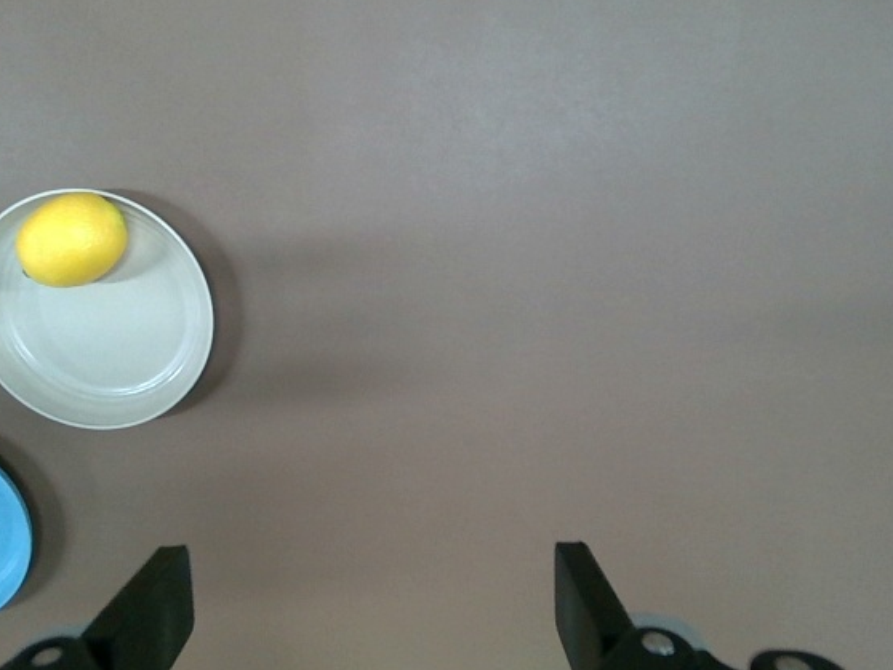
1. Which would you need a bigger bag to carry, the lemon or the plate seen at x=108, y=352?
the plate
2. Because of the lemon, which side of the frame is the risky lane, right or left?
left
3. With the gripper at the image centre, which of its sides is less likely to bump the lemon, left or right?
right
